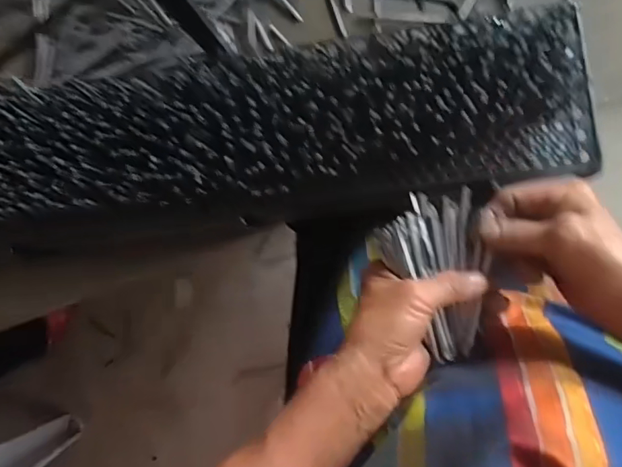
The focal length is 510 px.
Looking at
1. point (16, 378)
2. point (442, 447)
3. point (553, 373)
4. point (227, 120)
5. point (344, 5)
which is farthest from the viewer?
point (16, 378)

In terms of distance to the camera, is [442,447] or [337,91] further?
[337,91]

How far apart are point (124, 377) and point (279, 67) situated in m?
0.85

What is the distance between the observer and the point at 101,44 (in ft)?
1.81

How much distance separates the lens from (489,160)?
0.41 meters

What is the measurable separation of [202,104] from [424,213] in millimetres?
198

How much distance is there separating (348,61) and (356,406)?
0.842 ft

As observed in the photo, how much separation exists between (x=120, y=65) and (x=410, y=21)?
310mm

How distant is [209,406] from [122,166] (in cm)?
70.2

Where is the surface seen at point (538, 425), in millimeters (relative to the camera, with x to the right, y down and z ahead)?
(131, 110, 293)

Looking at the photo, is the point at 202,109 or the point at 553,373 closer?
the point at 553,373

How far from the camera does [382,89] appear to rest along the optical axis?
0.39 meters

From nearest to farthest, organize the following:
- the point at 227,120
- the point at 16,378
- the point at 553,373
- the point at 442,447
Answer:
1. the point at 442,447
2. the point at 553,373
3. the point at 227,120
4. the point at 16,378

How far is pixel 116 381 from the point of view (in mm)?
1062

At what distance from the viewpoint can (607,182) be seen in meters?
0.98

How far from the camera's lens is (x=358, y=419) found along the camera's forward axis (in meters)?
0.34

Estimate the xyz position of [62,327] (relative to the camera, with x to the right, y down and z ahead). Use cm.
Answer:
(-48.6, 18.2, 103.8)

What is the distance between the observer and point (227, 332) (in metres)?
1.02

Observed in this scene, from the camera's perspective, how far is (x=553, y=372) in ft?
1.11

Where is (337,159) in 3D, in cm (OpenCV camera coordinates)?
(2.2, -5.9, 39.8)

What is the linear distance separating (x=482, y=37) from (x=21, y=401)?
3.246ft

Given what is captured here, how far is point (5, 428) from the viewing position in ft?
3.10
